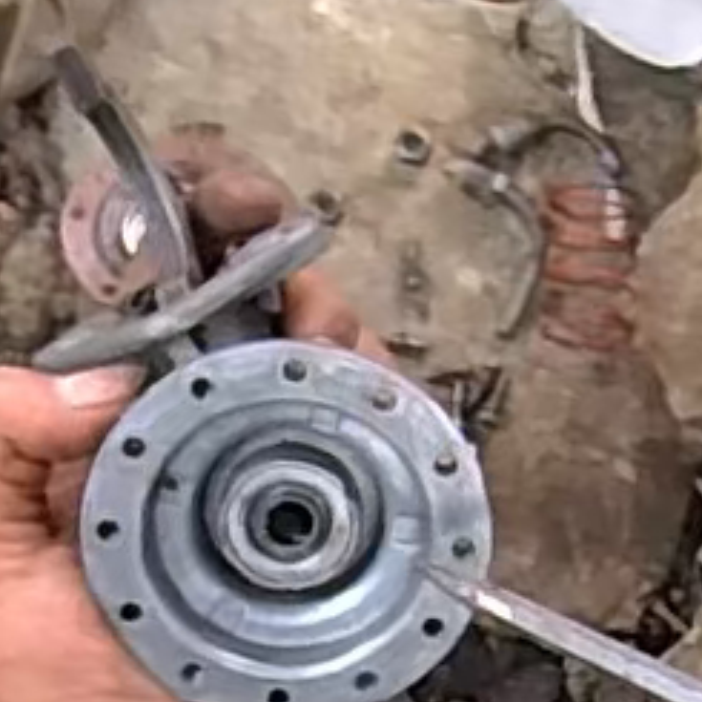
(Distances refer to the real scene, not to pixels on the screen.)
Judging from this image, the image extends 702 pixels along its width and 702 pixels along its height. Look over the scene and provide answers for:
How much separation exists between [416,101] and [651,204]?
9.3 centimetres

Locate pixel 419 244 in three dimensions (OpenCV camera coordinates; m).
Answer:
(0.025, -0.038, 0.586)

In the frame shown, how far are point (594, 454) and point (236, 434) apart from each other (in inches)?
10.33

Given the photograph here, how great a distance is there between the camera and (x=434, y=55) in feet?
1.963

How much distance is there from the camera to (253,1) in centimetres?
61.1

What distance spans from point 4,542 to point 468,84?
12.87 inches

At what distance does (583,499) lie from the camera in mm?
568

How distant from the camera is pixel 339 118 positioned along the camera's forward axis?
0.596 meters

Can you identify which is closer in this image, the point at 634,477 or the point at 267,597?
the point at 267,597

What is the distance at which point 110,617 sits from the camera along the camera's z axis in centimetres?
32.8

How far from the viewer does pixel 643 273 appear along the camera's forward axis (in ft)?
1.885

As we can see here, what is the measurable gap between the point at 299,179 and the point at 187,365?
283 millimetres

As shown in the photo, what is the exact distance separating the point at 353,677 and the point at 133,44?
0.335 m

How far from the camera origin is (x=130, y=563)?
0.326 meters

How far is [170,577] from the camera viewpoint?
0.334 metres

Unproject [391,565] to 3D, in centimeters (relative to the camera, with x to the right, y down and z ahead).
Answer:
(0.8, 4.4, 33.4)

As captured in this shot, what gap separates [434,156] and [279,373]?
0.289 metres

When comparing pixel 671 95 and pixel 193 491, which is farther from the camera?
pixel 671 95

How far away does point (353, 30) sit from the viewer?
60.3 cm

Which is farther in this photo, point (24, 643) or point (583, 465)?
point (583, 465)

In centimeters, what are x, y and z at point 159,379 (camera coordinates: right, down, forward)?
(-3.6, 0.5, 31.6)
